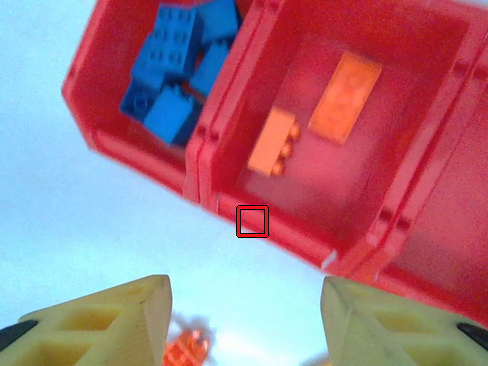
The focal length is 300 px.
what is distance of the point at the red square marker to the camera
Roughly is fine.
226 millimeters
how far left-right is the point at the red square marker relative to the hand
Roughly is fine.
right: 5 millimeters
